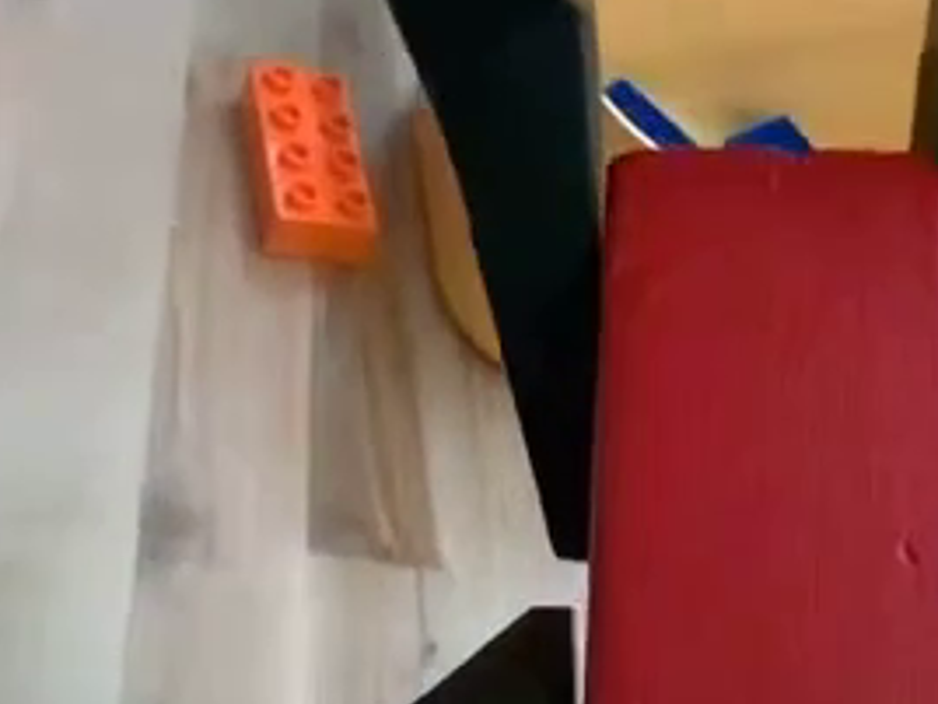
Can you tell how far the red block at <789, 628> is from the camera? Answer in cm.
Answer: about 8.4 centimeters
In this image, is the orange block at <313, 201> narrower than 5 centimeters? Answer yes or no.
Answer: yes
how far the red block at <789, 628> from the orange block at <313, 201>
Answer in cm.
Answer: about 29.6 centimeters
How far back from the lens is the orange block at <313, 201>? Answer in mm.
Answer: about 343 millimeters
